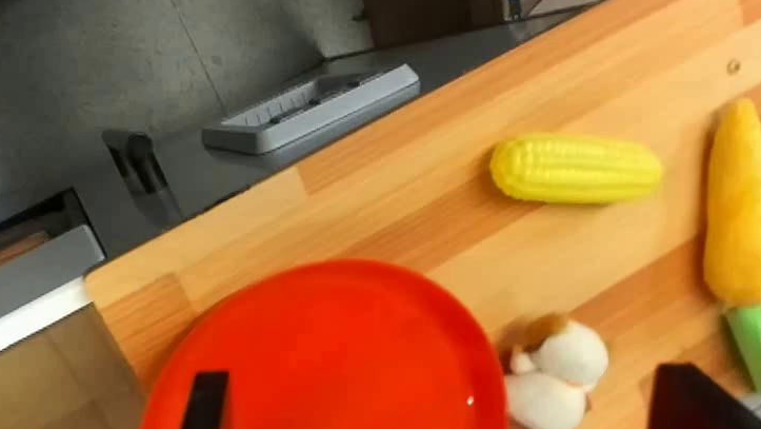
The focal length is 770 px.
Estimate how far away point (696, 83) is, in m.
0.395
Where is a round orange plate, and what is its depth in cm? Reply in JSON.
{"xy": [335, 384], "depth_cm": 36.9}
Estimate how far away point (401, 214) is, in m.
0.360
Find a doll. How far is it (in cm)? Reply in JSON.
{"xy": [555, 377], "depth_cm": 37.7}
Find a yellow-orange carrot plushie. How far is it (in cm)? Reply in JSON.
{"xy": [745, 214], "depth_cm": 39.6}
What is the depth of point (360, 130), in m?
0.346
